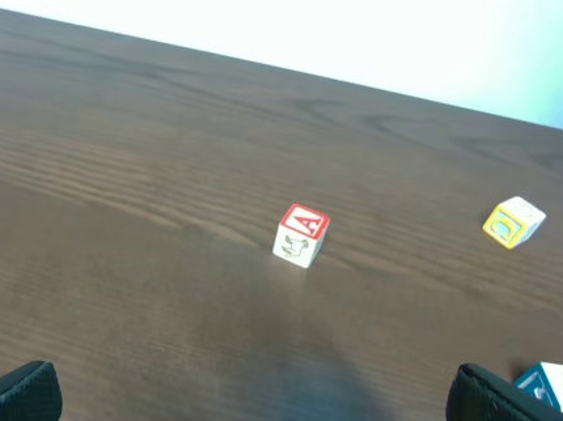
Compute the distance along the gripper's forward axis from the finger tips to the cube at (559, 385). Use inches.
4.3 in
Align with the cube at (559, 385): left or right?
Right
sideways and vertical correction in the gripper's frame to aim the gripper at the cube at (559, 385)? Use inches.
Right: 7.0 in, then down: 4.3 in
